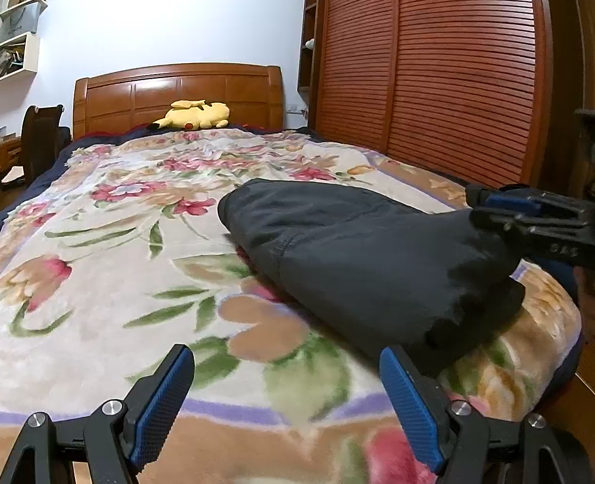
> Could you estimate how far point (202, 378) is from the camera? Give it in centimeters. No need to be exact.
~19 centimeters.
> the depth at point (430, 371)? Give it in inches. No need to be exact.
~8 inches.
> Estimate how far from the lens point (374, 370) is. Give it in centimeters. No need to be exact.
~21 centimeters.
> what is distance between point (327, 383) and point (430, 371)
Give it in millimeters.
~83 millimeters.
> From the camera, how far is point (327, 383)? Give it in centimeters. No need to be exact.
~20 centimeters.
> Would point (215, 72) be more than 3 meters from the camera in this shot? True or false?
False.
